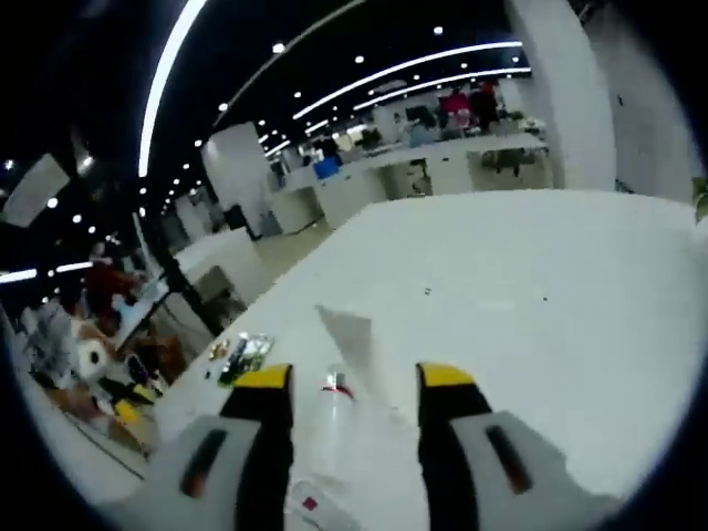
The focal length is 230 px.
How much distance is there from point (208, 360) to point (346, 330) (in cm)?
51.6

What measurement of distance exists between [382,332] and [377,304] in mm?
78

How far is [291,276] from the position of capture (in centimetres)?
71.7

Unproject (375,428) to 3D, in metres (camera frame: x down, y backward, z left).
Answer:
(0.208, -0.237, -0.025)

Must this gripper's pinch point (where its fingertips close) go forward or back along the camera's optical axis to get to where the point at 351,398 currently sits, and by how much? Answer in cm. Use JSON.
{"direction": "forward", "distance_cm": 15.8}

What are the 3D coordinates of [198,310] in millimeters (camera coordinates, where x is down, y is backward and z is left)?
(183, -747, 617)

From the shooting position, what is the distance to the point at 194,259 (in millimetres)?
1846

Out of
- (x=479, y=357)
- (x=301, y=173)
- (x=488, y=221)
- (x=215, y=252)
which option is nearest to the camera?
(x=479, y=357)

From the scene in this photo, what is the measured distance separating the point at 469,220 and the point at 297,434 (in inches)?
25.96

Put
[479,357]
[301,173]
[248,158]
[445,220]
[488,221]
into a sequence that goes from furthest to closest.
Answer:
[248,158] → [301,173] → [445,220] → [488,221] → [479,357]

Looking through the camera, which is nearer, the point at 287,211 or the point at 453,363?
the point at 453,363

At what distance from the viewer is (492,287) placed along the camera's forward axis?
367 mm

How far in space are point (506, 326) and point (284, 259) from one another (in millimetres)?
2916

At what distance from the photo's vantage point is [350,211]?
289.6 cm

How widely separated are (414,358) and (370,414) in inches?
4.10

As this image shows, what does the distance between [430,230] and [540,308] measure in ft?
1.325

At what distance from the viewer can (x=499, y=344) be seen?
269 millimetres

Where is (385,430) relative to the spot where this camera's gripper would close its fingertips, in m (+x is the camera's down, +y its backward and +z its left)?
(0.151, -0.103, -0.026)

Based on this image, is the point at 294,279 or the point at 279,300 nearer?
the point at 279,300

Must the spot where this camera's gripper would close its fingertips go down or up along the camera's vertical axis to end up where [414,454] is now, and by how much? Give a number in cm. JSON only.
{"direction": "down", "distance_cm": 16.1}

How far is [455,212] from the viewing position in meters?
0.685

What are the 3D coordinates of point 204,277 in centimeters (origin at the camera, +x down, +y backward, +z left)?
(12.2, -178.3, 137.7)

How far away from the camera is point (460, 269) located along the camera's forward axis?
446 millimetres

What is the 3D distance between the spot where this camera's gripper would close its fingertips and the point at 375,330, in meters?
0.275

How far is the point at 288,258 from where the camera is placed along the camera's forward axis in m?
2.951

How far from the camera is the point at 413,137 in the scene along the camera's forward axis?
2.991 m
